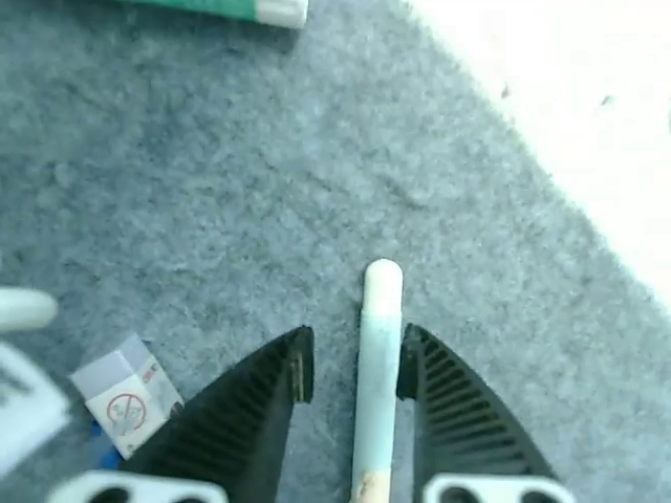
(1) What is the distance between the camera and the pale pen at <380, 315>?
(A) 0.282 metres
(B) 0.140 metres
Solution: B
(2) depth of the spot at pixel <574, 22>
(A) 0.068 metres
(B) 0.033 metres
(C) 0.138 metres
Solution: C
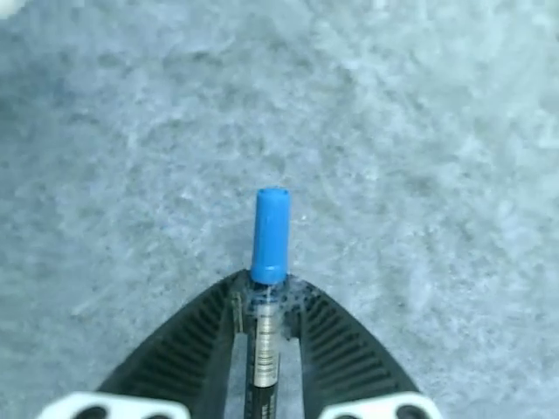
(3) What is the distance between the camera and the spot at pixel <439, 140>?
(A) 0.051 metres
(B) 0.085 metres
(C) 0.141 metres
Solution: C
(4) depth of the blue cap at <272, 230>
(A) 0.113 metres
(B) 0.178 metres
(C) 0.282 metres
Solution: A
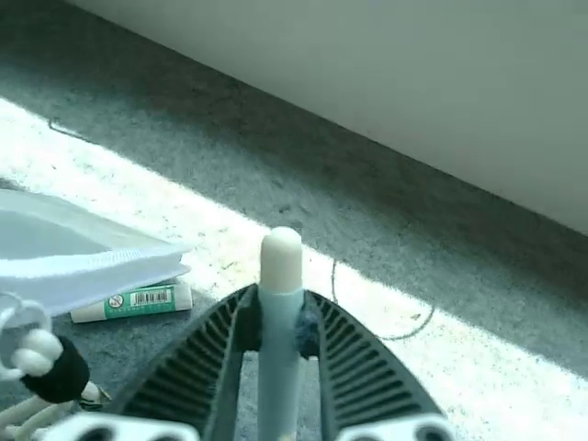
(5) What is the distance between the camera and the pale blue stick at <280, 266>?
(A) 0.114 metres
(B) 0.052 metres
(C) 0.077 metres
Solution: A
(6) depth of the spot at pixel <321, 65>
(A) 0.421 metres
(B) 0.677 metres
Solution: A
